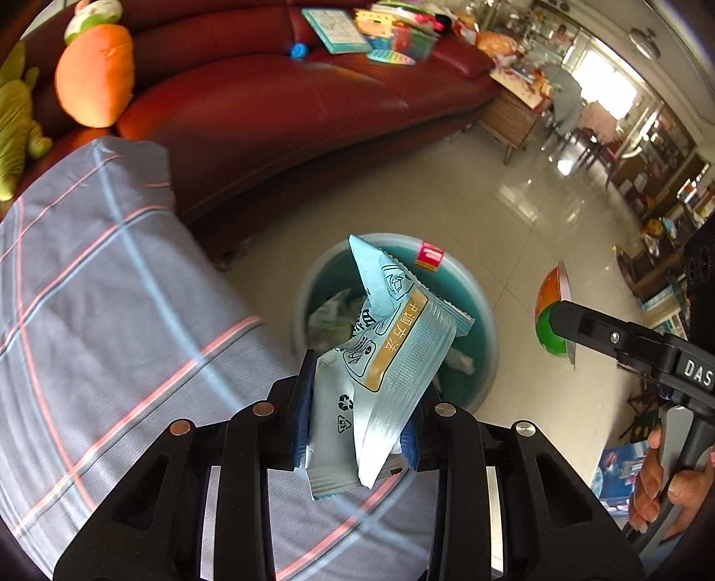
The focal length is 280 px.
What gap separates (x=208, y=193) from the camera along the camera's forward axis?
0.403 m

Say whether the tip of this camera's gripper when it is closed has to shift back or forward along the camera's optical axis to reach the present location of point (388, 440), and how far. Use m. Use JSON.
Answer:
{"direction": "back", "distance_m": 0.059}

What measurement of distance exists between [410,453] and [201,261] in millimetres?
204

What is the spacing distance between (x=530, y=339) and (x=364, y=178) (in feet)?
2.872

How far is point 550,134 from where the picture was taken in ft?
7.640

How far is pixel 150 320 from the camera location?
0.533 ft

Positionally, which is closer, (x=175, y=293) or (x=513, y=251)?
(x=175, y=293)

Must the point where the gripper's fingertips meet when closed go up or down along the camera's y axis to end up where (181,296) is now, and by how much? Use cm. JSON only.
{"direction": "up", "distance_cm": 3.0}

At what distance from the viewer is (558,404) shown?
72.6 centimetres

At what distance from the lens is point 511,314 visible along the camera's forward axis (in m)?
0.858

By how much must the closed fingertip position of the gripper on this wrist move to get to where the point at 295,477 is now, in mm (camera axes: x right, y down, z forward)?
(-33, 82, 9)

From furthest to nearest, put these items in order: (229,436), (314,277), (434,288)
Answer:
(434,288) → (314,277) → (229,436)

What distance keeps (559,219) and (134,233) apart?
1.925m

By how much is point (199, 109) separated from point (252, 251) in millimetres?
442

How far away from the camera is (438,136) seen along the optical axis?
1.045 metres

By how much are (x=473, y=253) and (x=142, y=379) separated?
103.1 cm

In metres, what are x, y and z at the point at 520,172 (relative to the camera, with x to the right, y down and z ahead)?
(1.152, -0.794, 1.458)

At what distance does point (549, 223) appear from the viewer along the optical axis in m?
1.241

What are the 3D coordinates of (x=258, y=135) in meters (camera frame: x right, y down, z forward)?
(-0.167, -0.285, 0.428)

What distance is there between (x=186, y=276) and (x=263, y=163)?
0.359 meters

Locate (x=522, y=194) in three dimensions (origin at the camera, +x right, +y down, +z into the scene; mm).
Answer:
(1015, -564, 1305)

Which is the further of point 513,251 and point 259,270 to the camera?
point 513,251

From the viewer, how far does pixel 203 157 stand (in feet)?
1.234

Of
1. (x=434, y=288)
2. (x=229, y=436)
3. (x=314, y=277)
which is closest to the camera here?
(x=229, y=436)

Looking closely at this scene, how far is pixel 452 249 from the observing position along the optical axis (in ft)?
3.068

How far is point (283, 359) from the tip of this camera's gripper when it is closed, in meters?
0.067

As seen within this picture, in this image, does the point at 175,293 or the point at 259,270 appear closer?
the point at 175,293
